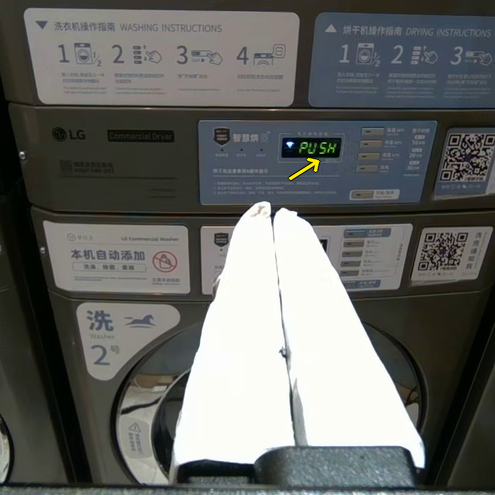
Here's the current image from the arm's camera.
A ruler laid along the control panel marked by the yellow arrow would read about 27.8 centimetres.
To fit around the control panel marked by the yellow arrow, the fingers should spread 10.2 centimetres.
